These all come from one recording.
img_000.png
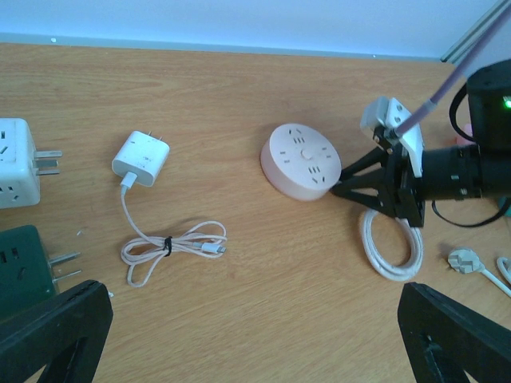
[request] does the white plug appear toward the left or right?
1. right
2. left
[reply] 2
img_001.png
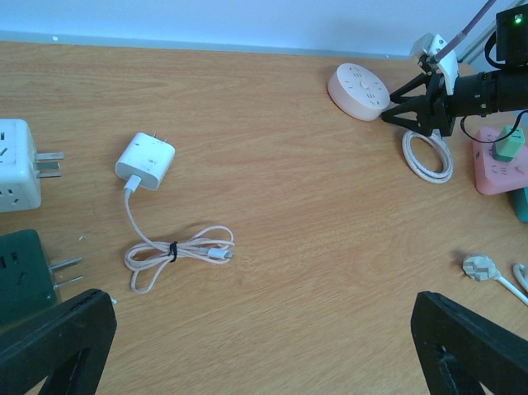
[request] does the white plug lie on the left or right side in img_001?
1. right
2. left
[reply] 2
